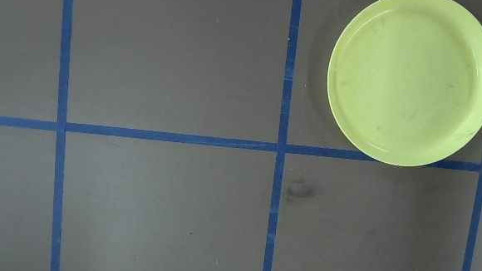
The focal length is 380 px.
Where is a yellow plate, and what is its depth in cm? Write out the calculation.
Pixel: (412, 79)
Edge pixels: (350, 140), (474, 17)
Apparent size = √((474 - 350)² + (140 - 17)²) = 175 px
Physical size ≈ 18.4 cm
Distance from the camera = focal length × physical size / apparent size = 380 × 18.4 / 175 = 40.0 cm
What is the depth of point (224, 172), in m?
0.436
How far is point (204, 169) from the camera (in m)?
0.435
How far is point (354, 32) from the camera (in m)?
0.415
